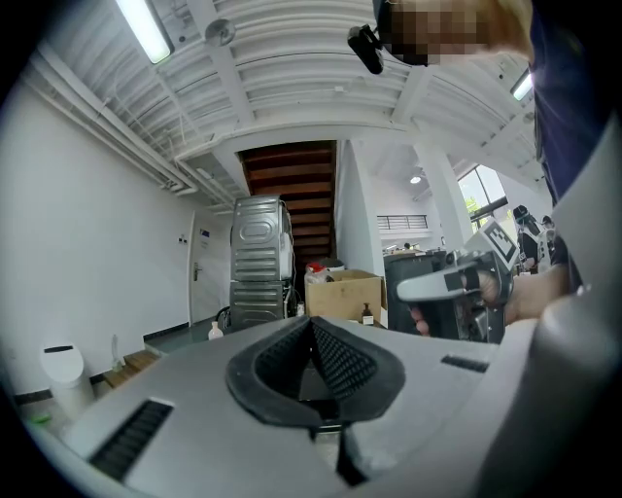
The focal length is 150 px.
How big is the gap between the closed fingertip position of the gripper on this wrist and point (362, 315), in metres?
0.931

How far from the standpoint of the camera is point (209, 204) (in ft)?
9.110

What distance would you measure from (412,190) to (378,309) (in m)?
7.277

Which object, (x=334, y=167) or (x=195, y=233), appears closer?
(x=334, y=167)

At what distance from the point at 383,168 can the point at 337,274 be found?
15.367 ft

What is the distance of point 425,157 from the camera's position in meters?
1.276

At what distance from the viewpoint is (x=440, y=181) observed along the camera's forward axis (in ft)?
3.716

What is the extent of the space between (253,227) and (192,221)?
1.938 metres

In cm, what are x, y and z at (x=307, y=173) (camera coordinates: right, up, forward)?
(-3.7, 101.5, 189.7)

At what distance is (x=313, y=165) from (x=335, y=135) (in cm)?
56.1

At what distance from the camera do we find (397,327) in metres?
1.198

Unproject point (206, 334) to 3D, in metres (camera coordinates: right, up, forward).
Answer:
(-1.637, -1.374, 1.833)

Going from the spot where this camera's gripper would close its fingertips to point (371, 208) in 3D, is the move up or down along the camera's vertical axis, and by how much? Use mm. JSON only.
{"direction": "up", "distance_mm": 416}

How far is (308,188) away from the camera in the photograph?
6.871 ft

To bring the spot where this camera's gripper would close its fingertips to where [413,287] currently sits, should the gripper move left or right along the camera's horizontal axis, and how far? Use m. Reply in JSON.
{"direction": "right", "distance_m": 0.107}

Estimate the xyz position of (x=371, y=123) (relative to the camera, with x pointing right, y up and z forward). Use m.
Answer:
(0.659, 1.335, 1.229)

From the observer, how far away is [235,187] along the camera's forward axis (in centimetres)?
256.7

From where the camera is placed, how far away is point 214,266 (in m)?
2.924

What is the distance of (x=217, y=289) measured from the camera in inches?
115.85

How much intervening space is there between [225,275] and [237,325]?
2567 mm

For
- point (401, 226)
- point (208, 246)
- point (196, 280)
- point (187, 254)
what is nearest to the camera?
point (187, 254)

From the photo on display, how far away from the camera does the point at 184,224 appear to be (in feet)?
6.911

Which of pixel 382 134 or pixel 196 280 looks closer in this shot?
pixel 382 134

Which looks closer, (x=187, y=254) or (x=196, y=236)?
(x=187, y=254)

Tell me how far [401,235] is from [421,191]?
250.1 cm

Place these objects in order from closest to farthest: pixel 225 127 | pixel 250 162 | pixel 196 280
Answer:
pixel 225 127
pixel 250 162
pixel 196 280

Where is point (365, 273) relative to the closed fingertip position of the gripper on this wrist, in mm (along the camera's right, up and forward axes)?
(489, -185, 1145)
